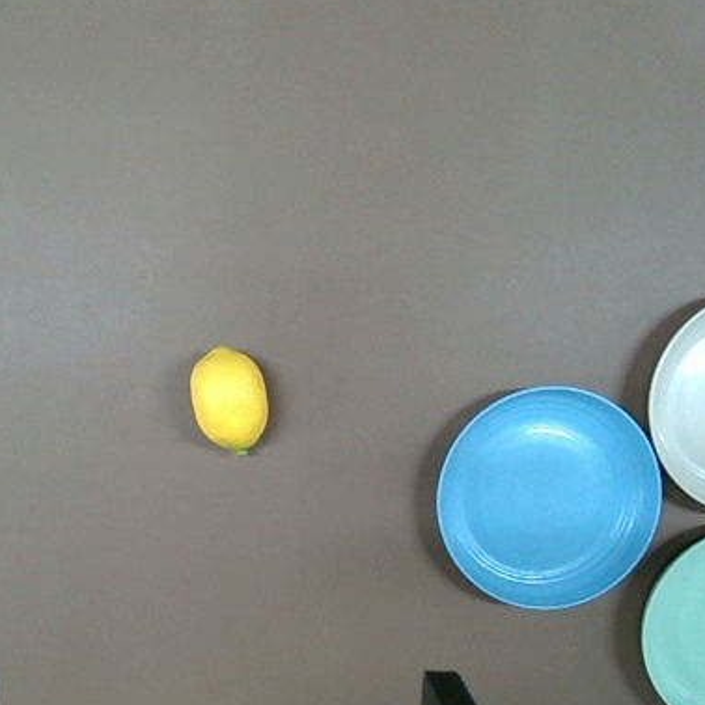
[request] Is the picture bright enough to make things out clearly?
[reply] Yes, the lighting is even and everything is easy to make out, with soft shadows around the objects.
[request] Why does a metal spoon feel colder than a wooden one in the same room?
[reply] Metal conducts heat away from your hand faster than wood does.
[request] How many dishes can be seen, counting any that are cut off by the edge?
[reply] There are three dishes in view.
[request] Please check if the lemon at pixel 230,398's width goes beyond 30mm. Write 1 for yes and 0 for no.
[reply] 1
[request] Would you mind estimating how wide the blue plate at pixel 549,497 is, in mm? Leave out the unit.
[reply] 200
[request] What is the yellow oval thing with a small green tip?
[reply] A lemon
